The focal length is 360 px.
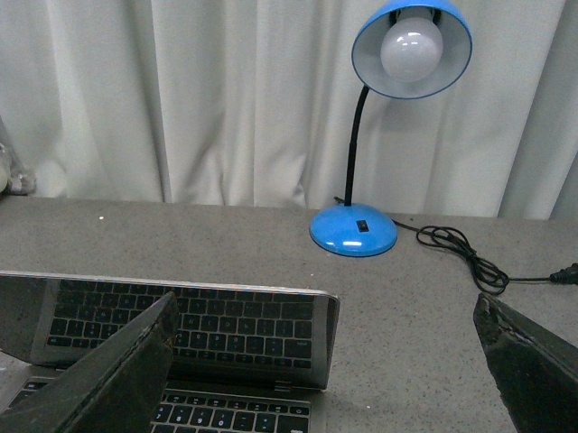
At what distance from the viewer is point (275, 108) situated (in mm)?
569

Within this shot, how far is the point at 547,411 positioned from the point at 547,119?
64.5 centimetres

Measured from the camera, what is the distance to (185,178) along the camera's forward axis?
0.666 metres

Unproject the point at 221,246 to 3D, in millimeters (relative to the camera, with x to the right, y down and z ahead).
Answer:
(-107, 40, 569)

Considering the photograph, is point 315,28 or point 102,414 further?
point 315,28

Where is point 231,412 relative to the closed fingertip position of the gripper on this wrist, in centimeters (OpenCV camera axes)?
(-6.1, 15.4, 22.7)

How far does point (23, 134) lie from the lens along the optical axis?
27.17 inches

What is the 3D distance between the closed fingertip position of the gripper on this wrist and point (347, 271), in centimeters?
42.2

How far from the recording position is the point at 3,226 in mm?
630

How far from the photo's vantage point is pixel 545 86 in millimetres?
551

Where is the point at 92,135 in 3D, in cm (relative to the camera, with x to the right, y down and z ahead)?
(-34.3, -14.9, 62.2)

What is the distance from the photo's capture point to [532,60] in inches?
20.24

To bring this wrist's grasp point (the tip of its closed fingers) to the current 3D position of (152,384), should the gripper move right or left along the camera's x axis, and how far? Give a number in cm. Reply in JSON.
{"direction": "left", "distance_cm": 4.1}

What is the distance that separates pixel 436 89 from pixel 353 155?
0.191 m

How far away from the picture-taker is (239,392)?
0.346 metres

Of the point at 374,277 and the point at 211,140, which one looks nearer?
the point at 374,277

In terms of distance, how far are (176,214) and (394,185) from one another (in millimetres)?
395

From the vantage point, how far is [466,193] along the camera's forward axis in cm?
63.5

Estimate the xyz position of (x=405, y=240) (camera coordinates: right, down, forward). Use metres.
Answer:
(0.187, 0.031, 0.578)

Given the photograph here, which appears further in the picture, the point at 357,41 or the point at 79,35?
the point at 79,35

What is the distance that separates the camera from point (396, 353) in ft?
1.279

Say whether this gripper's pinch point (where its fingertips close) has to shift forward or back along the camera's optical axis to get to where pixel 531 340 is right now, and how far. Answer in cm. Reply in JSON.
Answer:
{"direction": "back", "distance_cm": 2.1}

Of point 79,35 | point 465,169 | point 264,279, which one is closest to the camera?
point 264,279

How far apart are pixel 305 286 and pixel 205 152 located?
0.326m

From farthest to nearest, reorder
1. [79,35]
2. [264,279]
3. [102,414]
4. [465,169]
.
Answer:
1. [465,169]
2. [79,35]
3. [264,279]
4. [102,414]

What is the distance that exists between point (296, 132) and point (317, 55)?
0.121 meters

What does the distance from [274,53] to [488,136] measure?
0.366 meters
